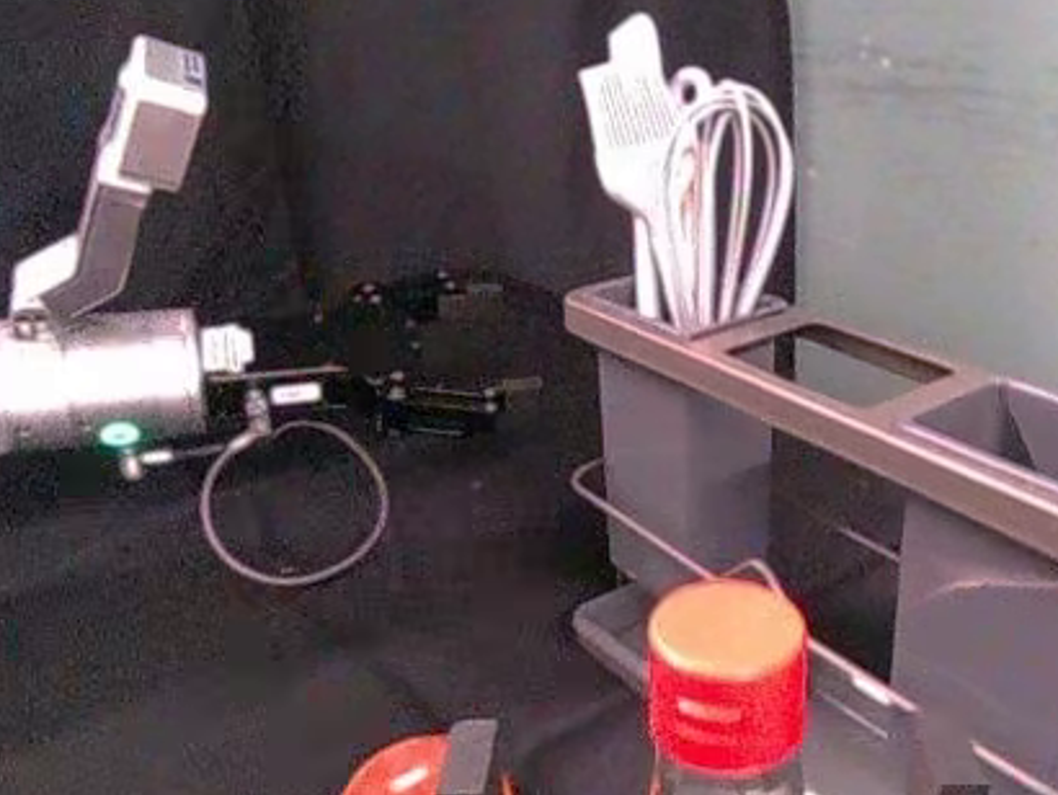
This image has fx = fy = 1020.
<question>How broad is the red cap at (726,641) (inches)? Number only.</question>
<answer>1.1</answer>
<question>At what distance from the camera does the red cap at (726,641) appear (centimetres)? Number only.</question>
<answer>18.3</answer>
